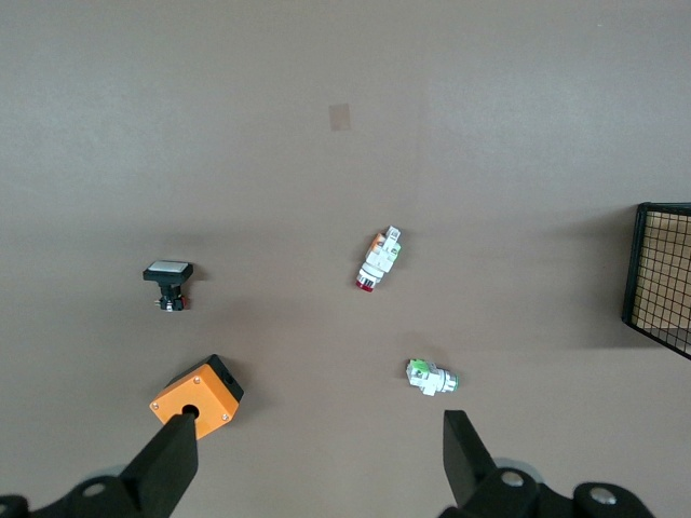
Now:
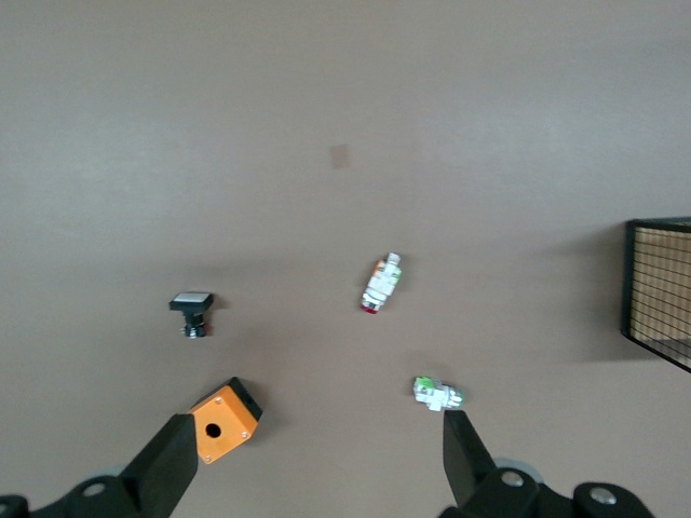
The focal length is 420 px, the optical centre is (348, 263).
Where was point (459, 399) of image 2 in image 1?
[454, 384]
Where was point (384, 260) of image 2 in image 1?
[384, 234]
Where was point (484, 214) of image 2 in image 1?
[492, 189]
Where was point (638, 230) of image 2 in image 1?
[650, 214]
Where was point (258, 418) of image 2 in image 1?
[239, 398]
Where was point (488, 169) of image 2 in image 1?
[500, 141]
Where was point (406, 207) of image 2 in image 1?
[410, 178]
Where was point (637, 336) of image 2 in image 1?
[639, 323]
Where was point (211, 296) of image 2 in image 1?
[190, 266]
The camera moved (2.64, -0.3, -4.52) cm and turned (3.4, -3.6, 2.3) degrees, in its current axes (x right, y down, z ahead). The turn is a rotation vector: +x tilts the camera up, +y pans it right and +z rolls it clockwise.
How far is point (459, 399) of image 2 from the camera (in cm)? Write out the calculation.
Same point in image 1: (454, 384)
Lens distortion: small
Corrected for the turn = (454, 384) rotated by (-3.4, 3.6, -2.3) degrees = (490, 409)
Parallax in x = 490 - 459 = 31 px
Pixels from centre = 490 - 348 = 142 px
Depth = (focal length × move right - pixels from centre × move ahead) / parallax = (420 × 2.64 - 142 × (-4.52)) / 31 = (1108.8 - (-641.84)) / 31 = 1750.64 / 31 = 56.5 cm
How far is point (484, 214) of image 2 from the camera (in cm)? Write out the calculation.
Same point in image 1: (492, 189)
Lens distortion: small
Corrected for the turn = (492, 189) rotated by (-3.4, 3.6, -2.3) degrees = (518, 207)
Parallax in x = 518 - 484 = 34 px
Pixels from centre = 518 - 348 = 170 px
Depth = (focal length × move right - pixels from centre × move ahead) / parallax = (420 × 2.64 - 170 × (-4.52)) / 34 = (1108.8 - (-768.4)) / 34 = 1877.2 / 34 = 55.2 cm
